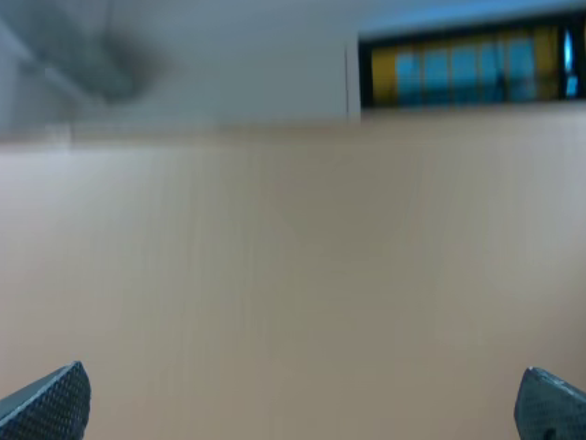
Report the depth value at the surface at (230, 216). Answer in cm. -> 70.2 cm
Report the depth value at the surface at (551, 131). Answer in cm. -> 64.2 cm
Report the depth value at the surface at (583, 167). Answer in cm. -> 62.9 cm
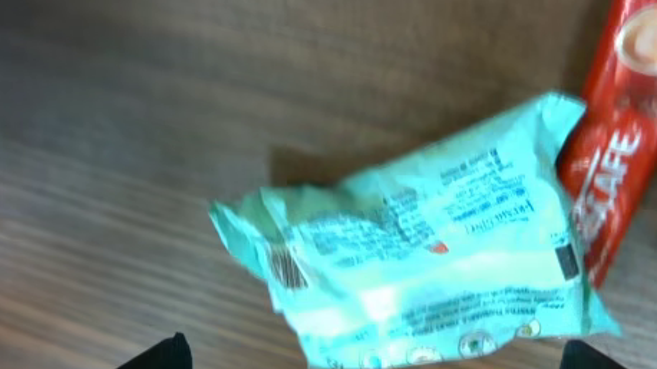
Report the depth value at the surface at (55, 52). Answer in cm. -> 18.1 cm
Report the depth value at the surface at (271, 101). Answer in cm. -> 16.4 cm
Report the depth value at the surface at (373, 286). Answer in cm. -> 14.5 cm
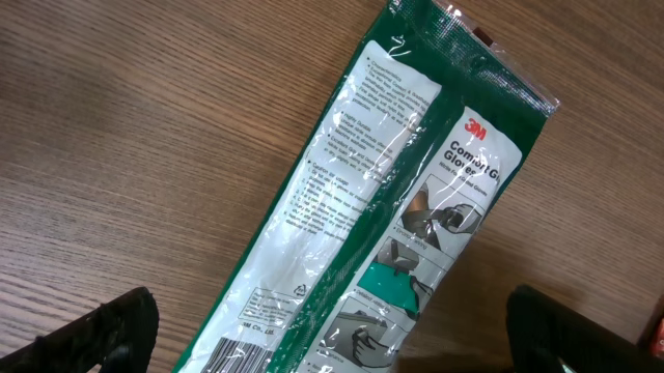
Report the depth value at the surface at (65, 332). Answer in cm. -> 6.8 cm
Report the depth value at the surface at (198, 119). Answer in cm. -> 19.1 cm
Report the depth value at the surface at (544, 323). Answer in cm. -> 7.2 cm
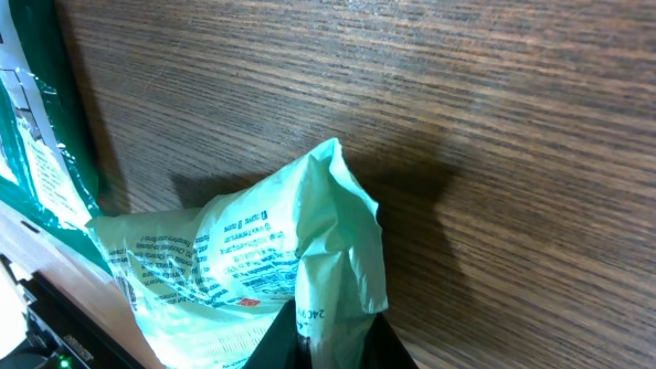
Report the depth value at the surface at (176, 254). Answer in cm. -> 10.4 cm
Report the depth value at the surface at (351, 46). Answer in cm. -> 7.0 cm
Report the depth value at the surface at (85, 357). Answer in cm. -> 32.5 cm
